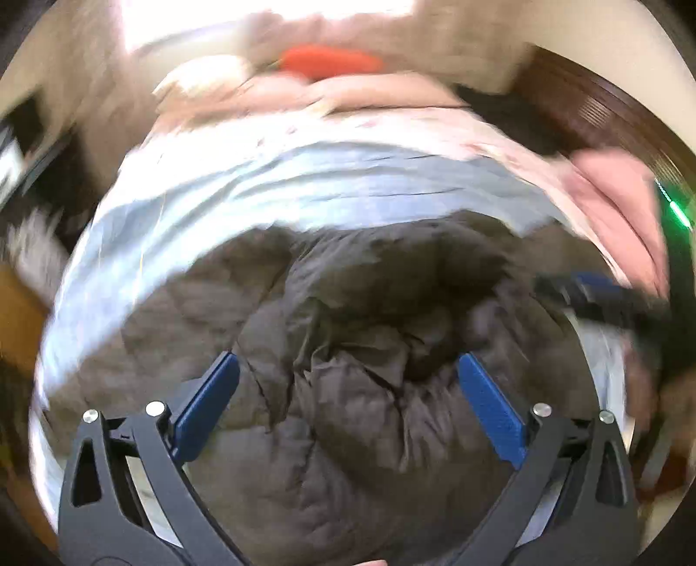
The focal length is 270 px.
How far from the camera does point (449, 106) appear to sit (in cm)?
100.9

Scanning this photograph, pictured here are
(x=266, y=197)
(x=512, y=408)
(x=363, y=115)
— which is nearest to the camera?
(x=512, y=408)

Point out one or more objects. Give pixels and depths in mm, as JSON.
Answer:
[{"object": "jacket", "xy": [348, 392], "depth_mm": 259}]

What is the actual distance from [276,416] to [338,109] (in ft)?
3.202

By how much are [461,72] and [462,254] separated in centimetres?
148.7

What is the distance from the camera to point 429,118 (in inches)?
35.78

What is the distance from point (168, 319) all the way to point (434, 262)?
1.203ft

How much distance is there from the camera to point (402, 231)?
0.968 ft

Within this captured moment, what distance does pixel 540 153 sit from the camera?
85.0 centimetres

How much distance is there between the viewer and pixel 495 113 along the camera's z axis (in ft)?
2.818

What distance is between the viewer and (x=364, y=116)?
85.7 centimetres

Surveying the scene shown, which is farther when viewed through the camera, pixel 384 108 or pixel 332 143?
pixel 384 108

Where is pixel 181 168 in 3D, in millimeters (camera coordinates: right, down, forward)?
(-479, -317, 615)

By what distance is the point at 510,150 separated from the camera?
833mm

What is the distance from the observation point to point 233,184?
1.805 feet

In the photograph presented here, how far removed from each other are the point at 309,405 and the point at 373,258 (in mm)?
189

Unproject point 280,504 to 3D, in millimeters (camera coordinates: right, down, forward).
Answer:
(-75, 250, 210)

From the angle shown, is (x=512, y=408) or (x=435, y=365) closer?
(x=512, y=408)
